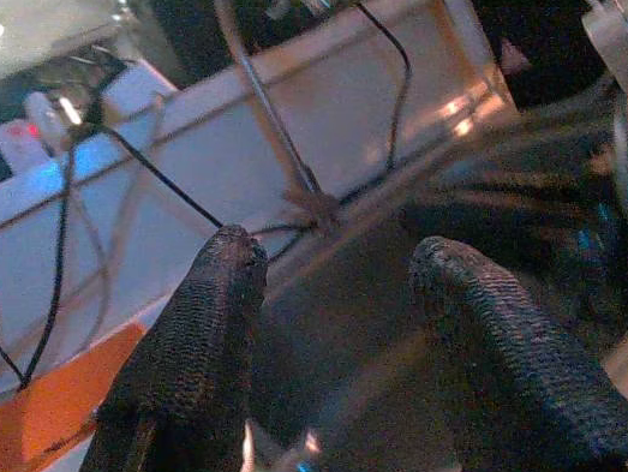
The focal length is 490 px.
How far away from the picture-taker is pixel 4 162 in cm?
53.3

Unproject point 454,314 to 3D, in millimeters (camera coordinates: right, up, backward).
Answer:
(23, -13, -82)

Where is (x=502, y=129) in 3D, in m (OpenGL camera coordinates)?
(0.254, 0.144, -0.658)

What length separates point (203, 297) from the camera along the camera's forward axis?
0.243ft

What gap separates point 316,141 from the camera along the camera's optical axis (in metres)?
0.658

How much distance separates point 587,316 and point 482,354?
0.348 ft

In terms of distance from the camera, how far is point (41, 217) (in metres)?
0.497

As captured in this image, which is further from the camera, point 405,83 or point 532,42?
point 405,83

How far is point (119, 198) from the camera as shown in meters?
0.530

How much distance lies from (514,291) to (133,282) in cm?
52.3

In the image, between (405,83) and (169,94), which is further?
(405,83)

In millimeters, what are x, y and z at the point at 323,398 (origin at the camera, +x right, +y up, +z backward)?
(10, -179, -543)

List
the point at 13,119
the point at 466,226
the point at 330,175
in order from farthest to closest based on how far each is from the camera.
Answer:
1. the point at 330,175
2. the point at 13,119
3. the point at 466,226

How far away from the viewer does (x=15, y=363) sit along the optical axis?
48.5 centimetres

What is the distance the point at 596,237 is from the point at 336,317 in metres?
0.431

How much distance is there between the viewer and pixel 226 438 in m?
0.069

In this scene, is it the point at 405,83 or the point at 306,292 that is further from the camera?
the point at 405,83

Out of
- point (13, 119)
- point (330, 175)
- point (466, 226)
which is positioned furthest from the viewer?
point (330, 175)

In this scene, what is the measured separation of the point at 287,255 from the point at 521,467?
0.550 m

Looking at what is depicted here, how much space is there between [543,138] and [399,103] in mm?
230

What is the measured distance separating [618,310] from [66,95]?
0.579 m

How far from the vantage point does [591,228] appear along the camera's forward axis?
14.8 centimetres

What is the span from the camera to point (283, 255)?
2.010ft
